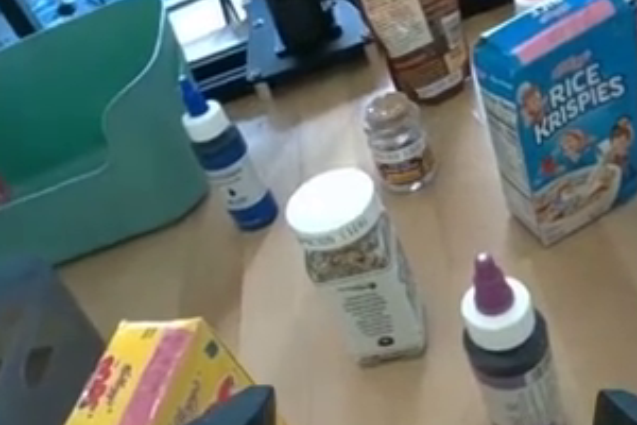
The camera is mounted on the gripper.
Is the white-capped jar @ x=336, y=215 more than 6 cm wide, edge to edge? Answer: No.
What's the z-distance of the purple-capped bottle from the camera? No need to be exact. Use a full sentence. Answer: The depth of the purple-capped bottle is 27 cm.
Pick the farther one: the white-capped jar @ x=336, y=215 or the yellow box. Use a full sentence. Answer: When the white-capped jar @ x=336, y=215 and the yellow box are compared by camera distance, the farther is the white-capped jar.
